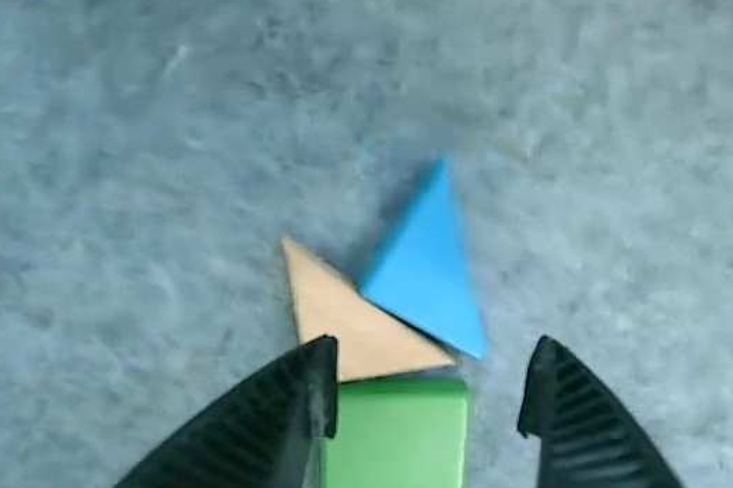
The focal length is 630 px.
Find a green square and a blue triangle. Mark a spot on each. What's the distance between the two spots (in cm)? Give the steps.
Green square: at (395, 452), depth ≈ 15.0 cm
Blue triangle: at (427, 259), depth ≈ 13.9 cm
Difference across the image ≈ 4.7 cm
Depth difference = 15.0 − 13.9 = 1.1 cm
Straight-line distance = √(difference across the image² + depth difference²) = √(4.7² + 1.1²) = 4.8 cm
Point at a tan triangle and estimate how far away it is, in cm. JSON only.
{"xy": [343, 319], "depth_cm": 14.2}
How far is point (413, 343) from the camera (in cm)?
14.4
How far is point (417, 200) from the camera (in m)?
0.138
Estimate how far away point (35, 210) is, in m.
0.140
